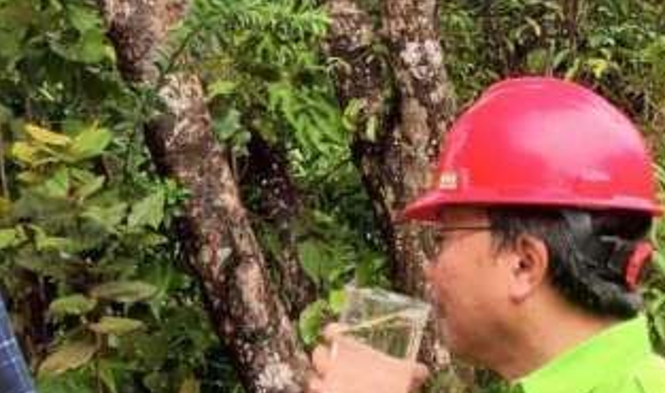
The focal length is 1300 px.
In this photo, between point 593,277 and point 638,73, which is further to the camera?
point 638,73

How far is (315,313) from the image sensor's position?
334cm

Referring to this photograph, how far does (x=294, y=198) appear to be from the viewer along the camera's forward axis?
367 centimetres

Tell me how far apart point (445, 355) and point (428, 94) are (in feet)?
2.25

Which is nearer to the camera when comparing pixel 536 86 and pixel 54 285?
pixel 536 86

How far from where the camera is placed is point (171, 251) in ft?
11.2

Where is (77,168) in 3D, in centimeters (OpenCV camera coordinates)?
(-64, -7, 323)

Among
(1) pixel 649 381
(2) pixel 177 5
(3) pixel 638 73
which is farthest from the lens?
(3) pixel 638 73

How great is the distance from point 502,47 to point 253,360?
1472 millimetres

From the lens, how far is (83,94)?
3.50 metres

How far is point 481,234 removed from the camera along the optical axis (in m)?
1.74

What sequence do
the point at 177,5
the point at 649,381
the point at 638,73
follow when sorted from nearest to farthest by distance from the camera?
the point at 649,381, the point at 177,5, the point at 638,73

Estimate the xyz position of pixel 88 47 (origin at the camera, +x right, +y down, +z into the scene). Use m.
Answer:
(-0.65, -0.39, 3.43)

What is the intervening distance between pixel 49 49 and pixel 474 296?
2000 mm

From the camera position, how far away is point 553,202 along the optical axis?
1688mm

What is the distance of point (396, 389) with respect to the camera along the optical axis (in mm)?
1879

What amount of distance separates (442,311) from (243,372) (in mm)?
1462

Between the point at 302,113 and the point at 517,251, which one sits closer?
the point at 517,251

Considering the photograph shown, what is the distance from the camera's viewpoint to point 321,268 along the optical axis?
3.55m

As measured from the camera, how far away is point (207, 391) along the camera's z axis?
3.52 m

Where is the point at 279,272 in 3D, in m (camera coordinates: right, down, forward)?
(-0.15, 0.21, 3.59)

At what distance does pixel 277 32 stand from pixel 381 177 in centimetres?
47

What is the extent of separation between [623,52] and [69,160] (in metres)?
1.72
